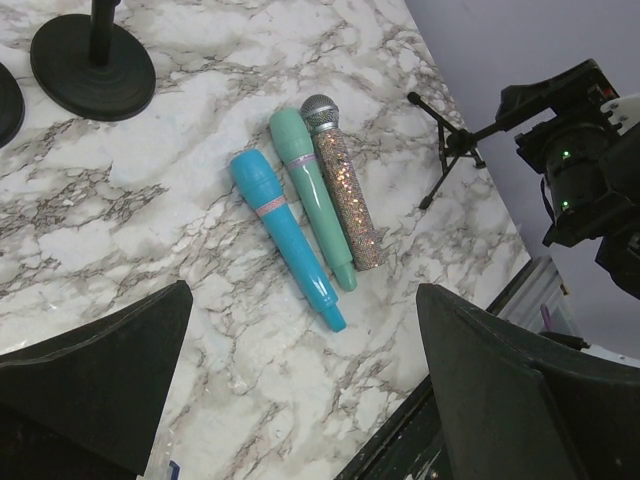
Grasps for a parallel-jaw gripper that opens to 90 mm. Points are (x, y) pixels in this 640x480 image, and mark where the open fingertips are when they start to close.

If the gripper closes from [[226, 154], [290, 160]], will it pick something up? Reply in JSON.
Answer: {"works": false, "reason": "slips"}

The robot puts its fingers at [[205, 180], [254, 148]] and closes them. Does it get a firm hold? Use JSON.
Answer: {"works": false, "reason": "off_balance"}

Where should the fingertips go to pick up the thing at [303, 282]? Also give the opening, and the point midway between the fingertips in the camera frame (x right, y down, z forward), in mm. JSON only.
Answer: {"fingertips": [[265, 257], [304, 231]], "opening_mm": 63, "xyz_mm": [-44, -1, 465]}

